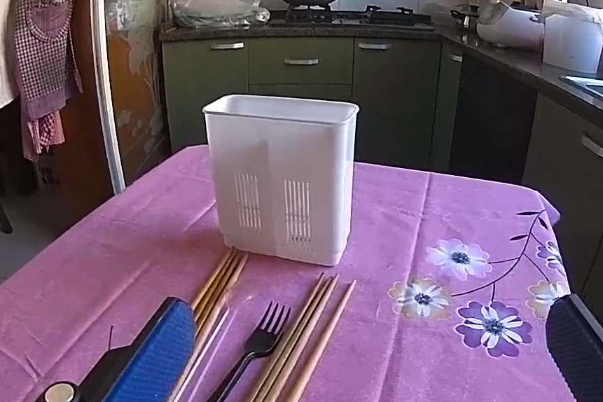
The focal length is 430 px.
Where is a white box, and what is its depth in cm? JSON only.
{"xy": [281, 157], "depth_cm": 39.1}
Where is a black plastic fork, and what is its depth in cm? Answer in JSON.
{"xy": [261, 343], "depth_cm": 33.7}
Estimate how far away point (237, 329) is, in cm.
35.2
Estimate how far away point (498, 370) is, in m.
0.322
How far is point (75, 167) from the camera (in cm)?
136.3
